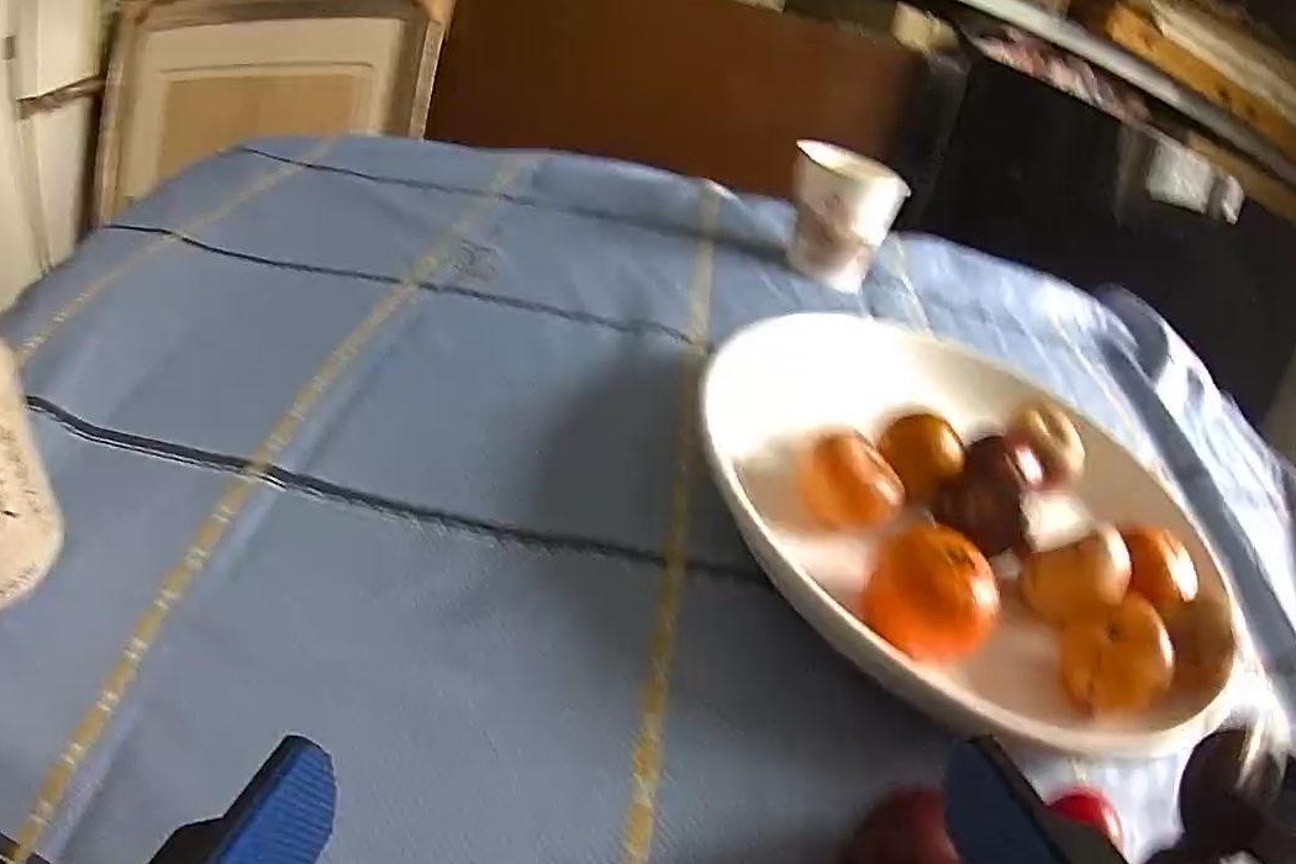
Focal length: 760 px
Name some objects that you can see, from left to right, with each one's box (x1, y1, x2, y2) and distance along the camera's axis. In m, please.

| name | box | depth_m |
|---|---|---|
| white oval plate | [701, 314, 1231, 757] | 0.326 |
| white paper cup | [787, 139, 910, 293] | 0.445 |
| red tomato | [1048, 785, 1124, 850] | 0.188 |

